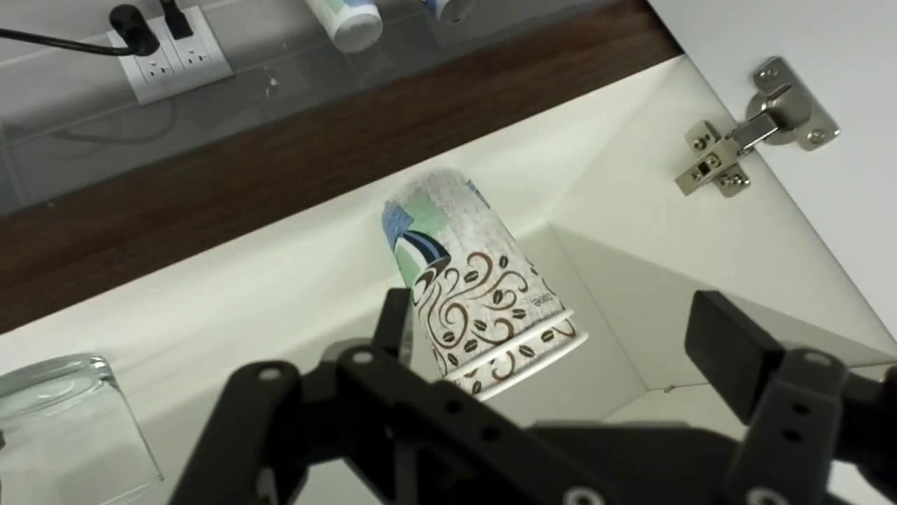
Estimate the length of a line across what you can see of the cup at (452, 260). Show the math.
Real size ≈ 12.5 cm
Edges: (405, 186), (527, 376)
Size in the image = sqrt((527 - 405)^2 + (376 - 186)^2) = 226 px
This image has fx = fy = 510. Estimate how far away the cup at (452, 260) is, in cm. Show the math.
Depth = focal length * real size / size in the image = 510 * 12.5 / 226 = 28.2 cm
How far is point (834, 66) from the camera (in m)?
0.275
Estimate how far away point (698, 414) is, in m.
0.489
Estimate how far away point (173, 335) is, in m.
0.345
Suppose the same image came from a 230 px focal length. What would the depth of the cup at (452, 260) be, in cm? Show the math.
Depth = focal length * real size / size in the image = 230 * 12.5 / 226 = 12.7 cm
